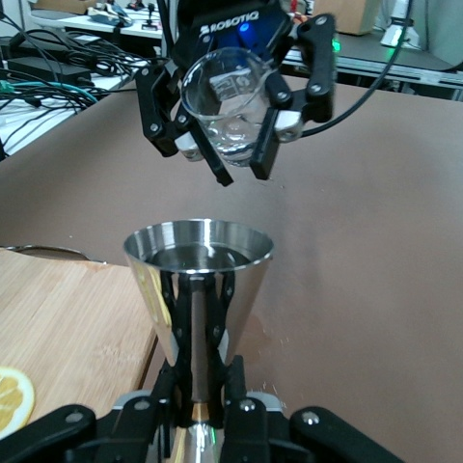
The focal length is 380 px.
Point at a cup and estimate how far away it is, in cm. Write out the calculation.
Pixel: (222, 87)
Opposite edges: (209, 139), (242, 48)
Apparent size = √((242 − 209)² + (139 − 48)²) = 97 px
Physical size ≈ 5.7 cm
Distance from the camera = focal length × physical size / apparent size = 380 × 5.7 / 97 = 22.3 cm
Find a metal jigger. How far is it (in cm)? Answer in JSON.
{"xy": [205, 298], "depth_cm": 9.8}
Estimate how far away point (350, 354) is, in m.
0.304
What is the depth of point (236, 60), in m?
0.221
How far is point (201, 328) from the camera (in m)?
0.103
